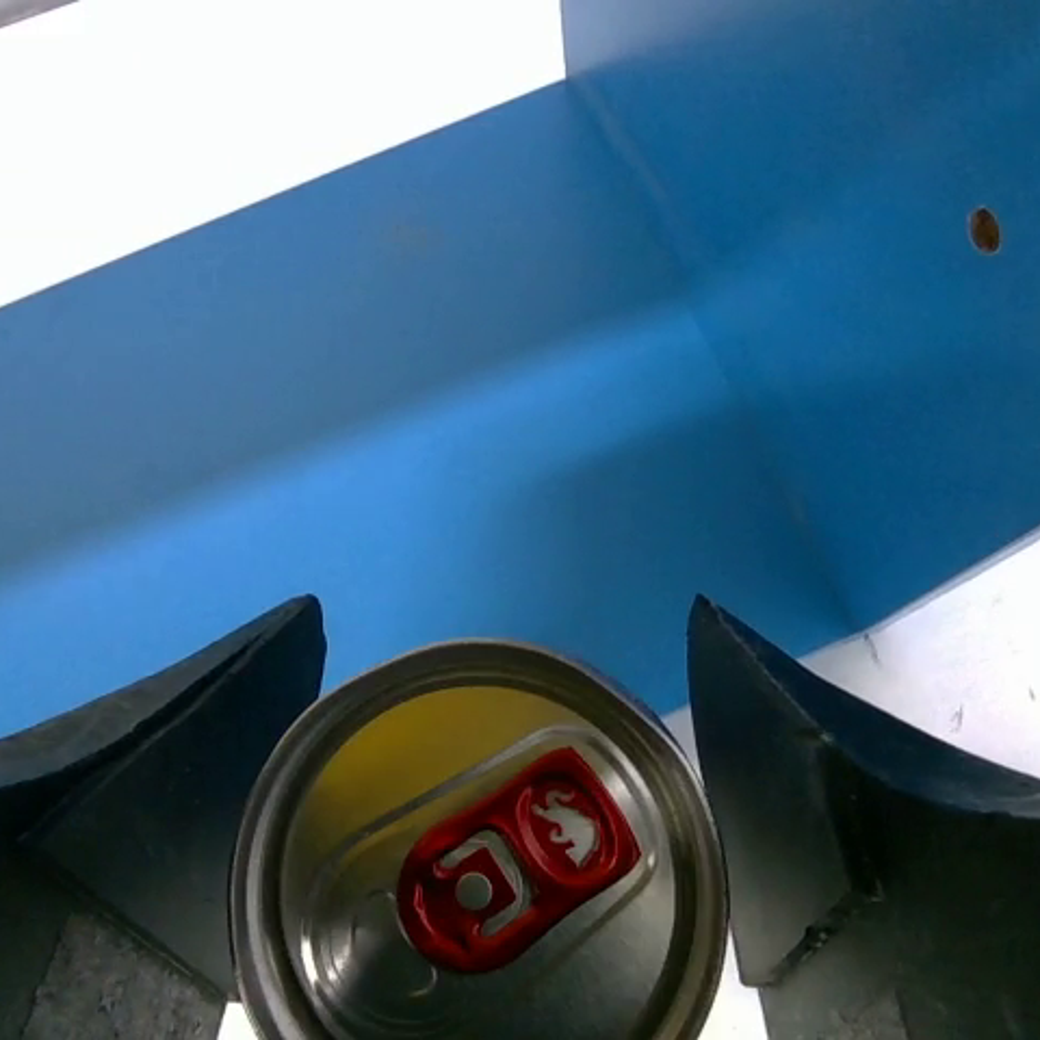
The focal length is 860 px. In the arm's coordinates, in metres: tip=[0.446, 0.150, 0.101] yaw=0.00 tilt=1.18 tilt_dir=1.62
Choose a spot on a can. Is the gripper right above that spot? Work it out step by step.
Can: at (477, 854)
Going straight down, the gripper lands at: (551, 674)
Gap right in the picture: about 0.000 m
Gap up in the picture: about -0.036 m
Picture right, in the arm's axes = (cos(yaw), sin(yaw)) = (cos(0.00), sin(0.00)) = (1.000, 0.000)
Picture up, in the arm's axes = (-sin(yaw), cos(yaw)) = (0.000, 1.000)
Move = gap right * picture right + gap up * picture up = 0.000 * (1.000, 0.000) + (-0.036) * (0.000, 1.000) = (0.000, -0.036) m
Target = tip + move = (0.446, 0.150) + (0.000, -0.036) = (0.446, 0.114) m
Distance to move = sqrt(0.000^2 + (-0.036)^2) = 0.036 m
Lined up (within 0.02 m)? 0.036 >= 0.02, so no
